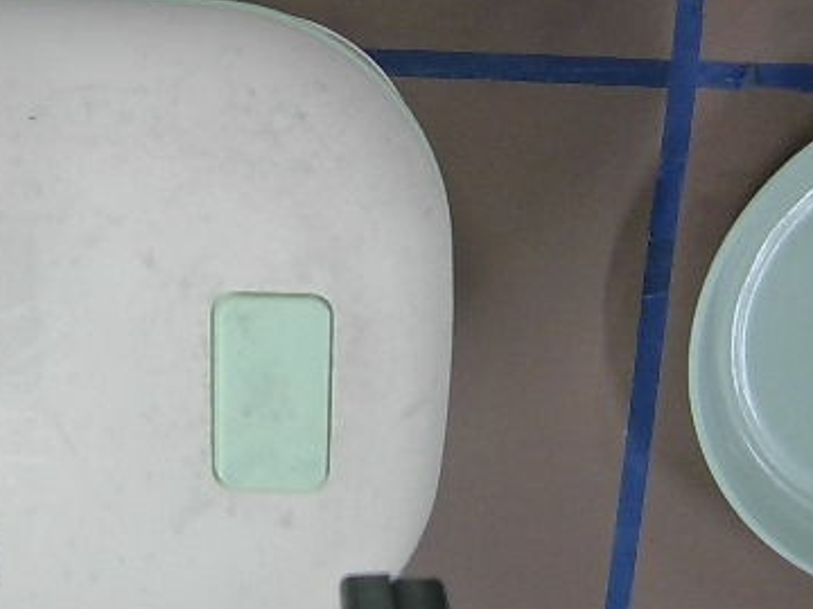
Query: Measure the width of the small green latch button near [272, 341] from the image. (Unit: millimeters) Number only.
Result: 25
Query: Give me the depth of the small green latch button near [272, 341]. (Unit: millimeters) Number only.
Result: 223
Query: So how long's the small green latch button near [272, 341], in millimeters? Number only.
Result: 45
